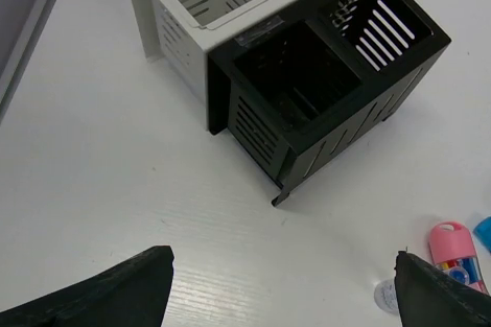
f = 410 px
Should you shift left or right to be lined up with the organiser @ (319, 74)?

Confirmed: right.

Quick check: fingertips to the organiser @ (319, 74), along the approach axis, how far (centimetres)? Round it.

25 cm from the fingertips.

